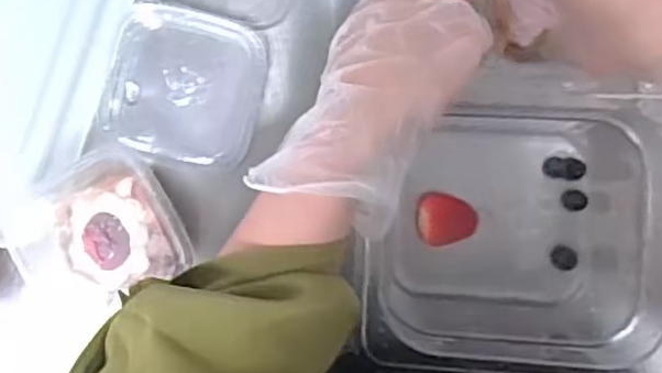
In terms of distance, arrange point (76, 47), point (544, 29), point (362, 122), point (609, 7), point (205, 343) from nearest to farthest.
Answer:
point (205, 343) → point (362, 122) → point (609, 7) → point (544, 29) → point (76, 47)

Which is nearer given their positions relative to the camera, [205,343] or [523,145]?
[205,343]

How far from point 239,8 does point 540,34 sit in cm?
20.2

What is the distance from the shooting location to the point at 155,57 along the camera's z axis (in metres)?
0.477

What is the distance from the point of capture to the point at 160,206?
0.416 metres

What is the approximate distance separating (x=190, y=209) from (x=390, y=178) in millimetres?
233

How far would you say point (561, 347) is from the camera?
0.420 m

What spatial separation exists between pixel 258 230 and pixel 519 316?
8.54 inches

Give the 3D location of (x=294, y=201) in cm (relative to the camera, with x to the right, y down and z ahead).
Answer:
(-1.6, 0.6, 30.8)

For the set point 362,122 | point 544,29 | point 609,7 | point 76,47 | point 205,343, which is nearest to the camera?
point 205,343

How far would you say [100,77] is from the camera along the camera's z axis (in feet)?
1.530

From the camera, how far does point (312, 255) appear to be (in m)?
0.308

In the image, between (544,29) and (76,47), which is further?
(76,47)

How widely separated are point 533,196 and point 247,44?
0.697 ft

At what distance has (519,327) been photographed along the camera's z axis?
0.442m

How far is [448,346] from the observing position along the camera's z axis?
41.2cm

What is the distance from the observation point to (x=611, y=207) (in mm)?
485

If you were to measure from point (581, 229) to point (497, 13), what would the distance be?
15.8 centimetres

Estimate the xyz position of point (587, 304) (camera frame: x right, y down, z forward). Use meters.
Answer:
(0.156, 0.072, 0.473)

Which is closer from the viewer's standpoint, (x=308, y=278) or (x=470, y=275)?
(x=308, y=278)

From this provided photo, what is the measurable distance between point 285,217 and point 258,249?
0.060ft

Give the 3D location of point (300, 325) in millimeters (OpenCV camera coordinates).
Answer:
(-13, 55, 291)

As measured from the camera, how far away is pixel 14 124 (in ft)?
1.426
